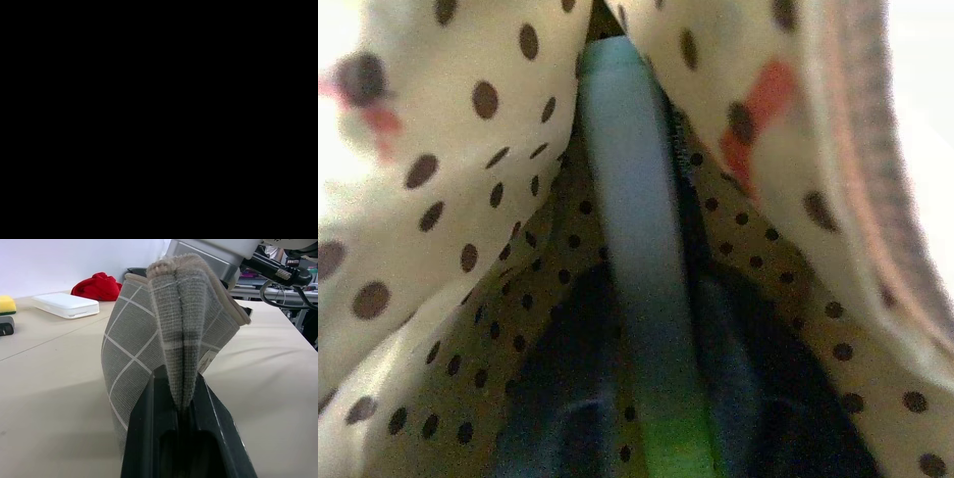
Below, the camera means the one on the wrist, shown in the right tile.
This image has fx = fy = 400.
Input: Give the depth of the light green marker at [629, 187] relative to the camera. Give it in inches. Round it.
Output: About 3 inches.
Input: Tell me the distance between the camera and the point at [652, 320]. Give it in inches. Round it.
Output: Its depth is about 3 inches.
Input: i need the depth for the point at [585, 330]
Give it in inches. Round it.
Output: Approximately 3 inches.
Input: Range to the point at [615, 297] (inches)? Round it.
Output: 3 inches or so.
